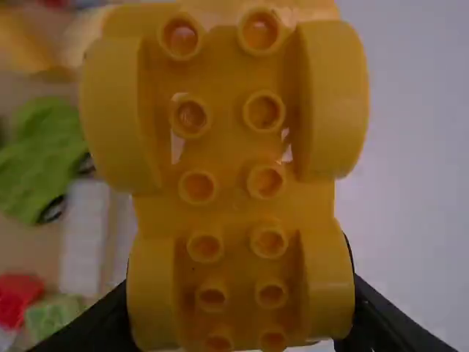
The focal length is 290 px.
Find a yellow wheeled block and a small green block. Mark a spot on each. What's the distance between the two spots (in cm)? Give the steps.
Yellow wheeled block: pixel (225, 116), depth ≈ 6.5 cm
Small green block: pixel (46, 317), depth ≈ 22.1 cm
Offset across the image ≈ 19.2 cm
Depth offset = 22.1 - 6.5 = 15.6 cm
Total distance = √(offset across the image² + depth offset²) = √(19.2² + 15.6²) = 24.7 cm
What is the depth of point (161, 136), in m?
0.066
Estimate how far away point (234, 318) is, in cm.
7.8
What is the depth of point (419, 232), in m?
0.238
